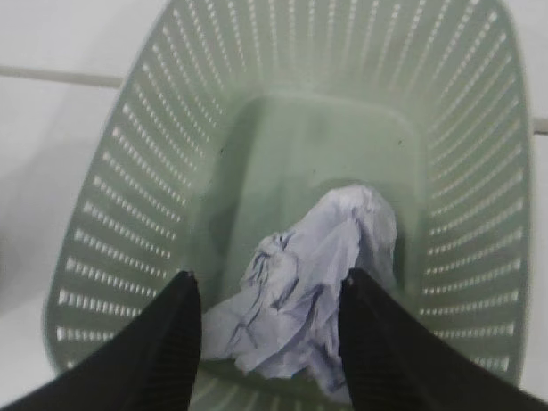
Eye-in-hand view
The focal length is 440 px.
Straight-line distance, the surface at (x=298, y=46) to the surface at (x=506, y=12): 10.5 cm.
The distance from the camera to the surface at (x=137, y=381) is 7.0 cm.
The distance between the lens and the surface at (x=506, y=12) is 18.0 cm.
